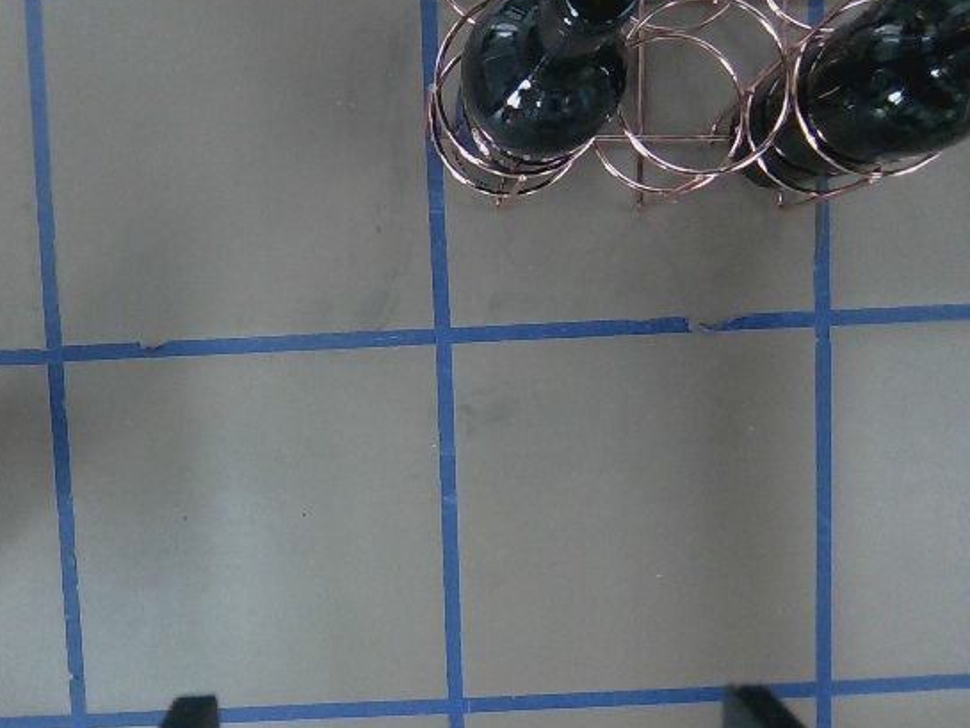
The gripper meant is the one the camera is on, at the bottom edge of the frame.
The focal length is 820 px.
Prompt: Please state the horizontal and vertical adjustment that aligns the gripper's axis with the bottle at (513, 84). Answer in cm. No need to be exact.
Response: 3 cm to the right and 17 cm up

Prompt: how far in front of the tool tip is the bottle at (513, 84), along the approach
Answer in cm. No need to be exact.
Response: about 19 cm

